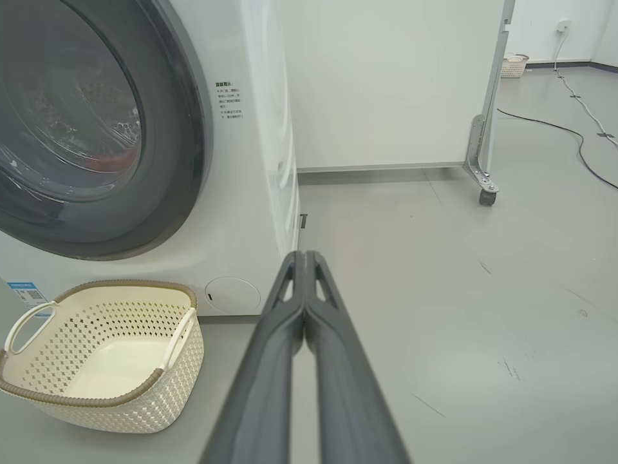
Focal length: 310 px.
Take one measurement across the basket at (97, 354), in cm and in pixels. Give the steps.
True span ≈ 24.2 cm
Edge pixels: (91, 428), (103, 281)
Span in the image = √((103 - 91)² + (428 - 281)²) = 147 px
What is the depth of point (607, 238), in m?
0.741
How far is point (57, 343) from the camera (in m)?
0.539
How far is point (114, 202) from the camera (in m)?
0.467
